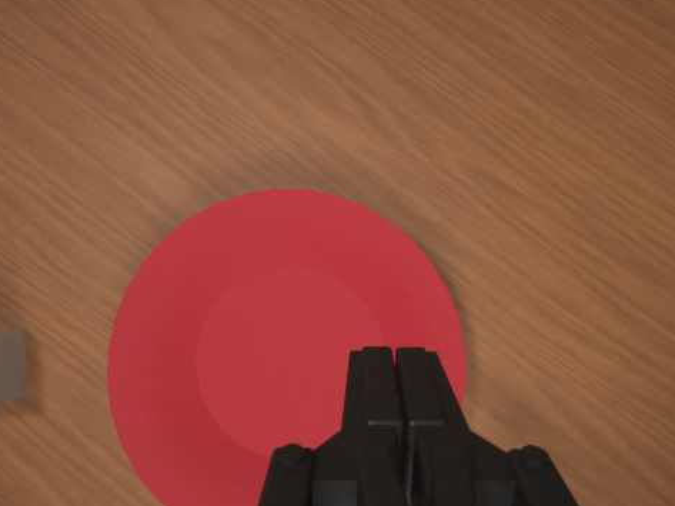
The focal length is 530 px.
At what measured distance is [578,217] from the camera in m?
0.273

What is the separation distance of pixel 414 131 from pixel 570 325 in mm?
130

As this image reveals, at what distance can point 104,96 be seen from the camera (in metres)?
0.294

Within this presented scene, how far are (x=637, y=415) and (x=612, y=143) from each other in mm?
141

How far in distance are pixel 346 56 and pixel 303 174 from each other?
6.9cm

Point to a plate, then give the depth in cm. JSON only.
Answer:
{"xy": [261, 342], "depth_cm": 27.7}

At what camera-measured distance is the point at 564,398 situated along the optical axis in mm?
269

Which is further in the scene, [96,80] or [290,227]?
[96,80]

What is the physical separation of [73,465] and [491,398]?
220mm

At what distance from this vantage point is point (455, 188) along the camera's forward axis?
27.8 cm

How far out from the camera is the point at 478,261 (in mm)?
276

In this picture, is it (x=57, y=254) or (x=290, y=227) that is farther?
(x=57, y=254)

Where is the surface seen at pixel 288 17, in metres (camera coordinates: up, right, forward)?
(0.129, -0.026, 0.289)

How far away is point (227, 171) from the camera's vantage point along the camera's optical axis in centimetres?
28.7

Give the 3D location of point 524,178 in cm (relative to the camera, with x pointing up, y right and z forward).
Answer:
(3.9, 9.9, 27.6)

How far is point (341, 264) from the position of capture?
10.75 inches

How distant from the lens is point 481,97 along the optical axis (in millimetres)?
280
